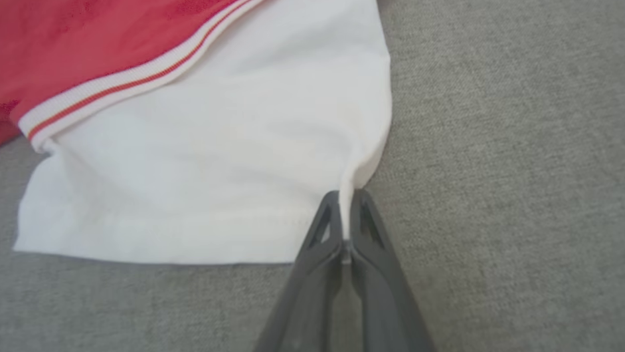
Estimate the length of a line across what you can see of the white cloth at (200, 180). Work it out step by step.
True span: about 13.6 cm
Endpoints: (82, 256), (389, 60)
Span in the image = sqrt((389 - 82)^2 + (256 - 60)^2) = 364 px
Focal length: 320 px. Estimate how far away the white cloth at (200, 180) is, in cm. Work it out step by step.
Distance from the camera = focal length * true span / span in the image = 320 * 13.6 / 364 = 12.0 cm
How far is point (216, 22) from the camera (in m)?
0.138
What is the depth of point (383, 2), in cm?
14.5
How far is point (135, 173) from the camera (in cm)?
12.1
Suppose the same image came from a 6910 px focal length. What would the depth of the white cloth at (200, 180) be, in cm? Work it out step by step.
Distance from the camera = focal length * true span / span in the image = 6910 * 13.6 / 364 = 258.2 cm
